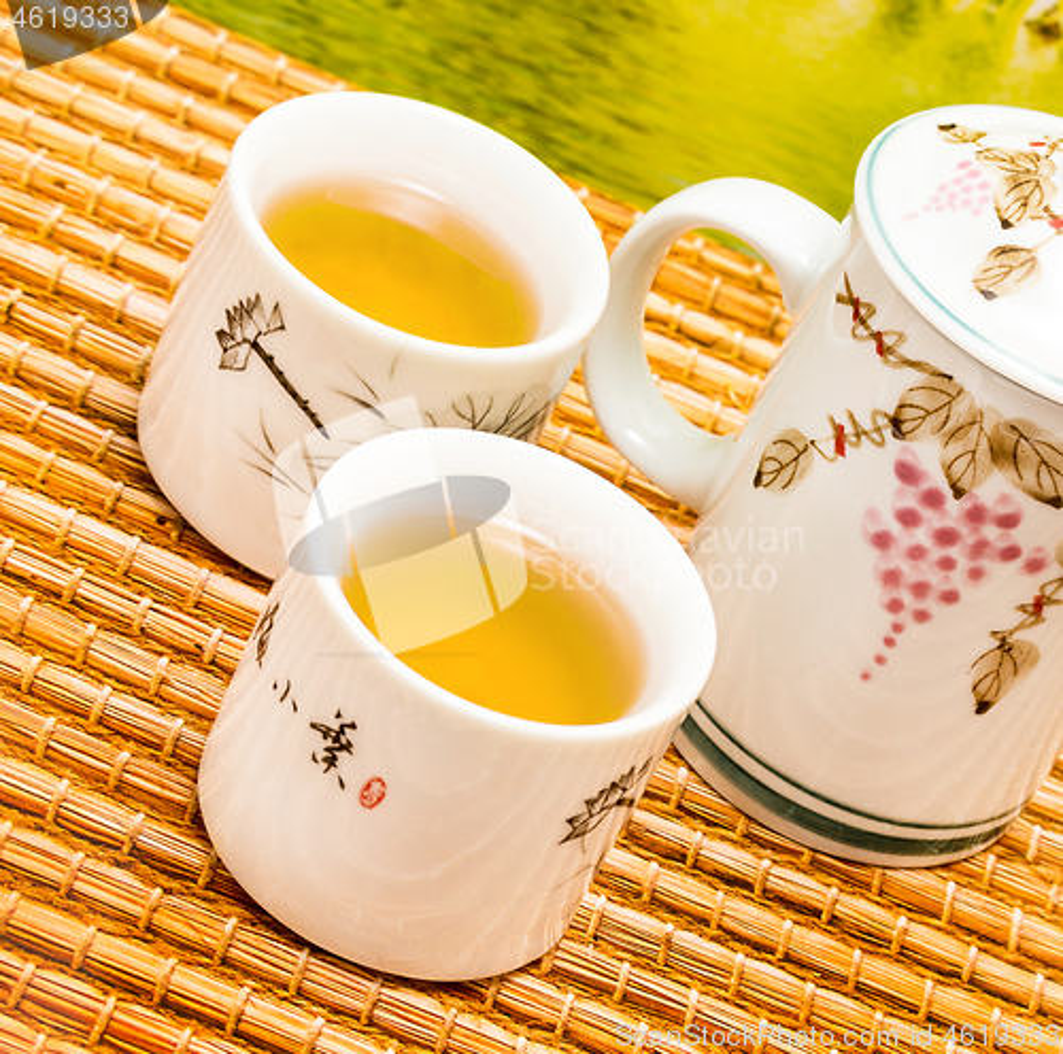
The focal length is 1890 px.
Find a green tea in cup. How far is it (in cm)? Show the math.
Pixel: (407, 262)
Edge pixels: (275, 207), (536, 321)
Size in the image = sqrt((536 - 275)**2 + (321 - 207)**2) = 285 px
True size ~ 5.1 cm
Distance = focal length * true size / size in the image = 1890 * 5.1 / 285 = 33.8 cm
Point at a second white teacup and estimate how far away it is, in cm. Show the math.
Pixel: (328, 349)
Edge pixels: (149, 460), (545, 166)
Size in the image = sqrt((545 - 149)**2 + (460 - 166)**2) = 493 px
True size ~ 7.9 cm
Distance = focal length * true size / size in the image = 1890 * 7.9 / 493 = 30.3 cm
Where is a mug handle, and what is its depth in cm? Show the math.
Pixel: (630, 290)
Edge pixels: (626, 455), (762, 183)
Size in the image = sqrt((762 - 626)**2 + (455 - 183)**2) = 304 px
True size ~ 5.3 cm
Distance = focal length * true size / size in the image = 1890 * 5.3 / 304 = 33.0 cm
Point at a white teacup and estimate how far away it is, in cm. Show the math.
Pixel: (430, 761)
Edge pixels: (307, 936), (609, 485)
Size in the image = sqrt((609 - 307)**2 + (936 - 485)**2) = 543 px
True size ~ 7.5 cm
Distance = focal length * true size / size in the image = 1890 * 7.5 / 543 = 26.1 cm
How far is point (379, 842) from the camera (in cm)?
25.7
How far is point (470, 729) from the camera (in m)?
0.25
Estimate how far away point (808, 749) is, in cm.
30.3
